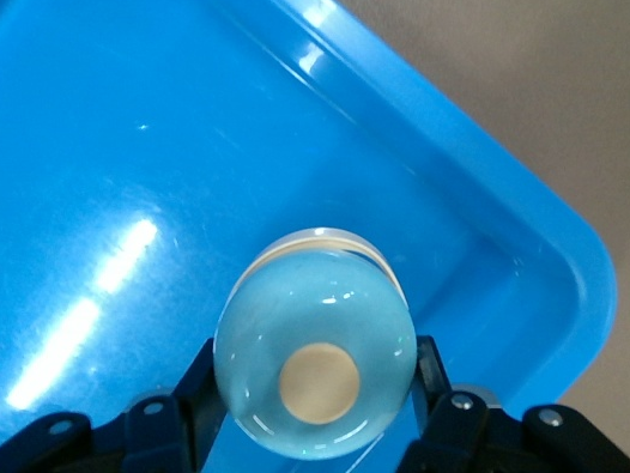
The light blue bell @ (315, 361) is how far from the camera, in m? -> around 0.116 m
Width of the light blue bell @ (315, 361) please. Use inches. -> around 2.2 in
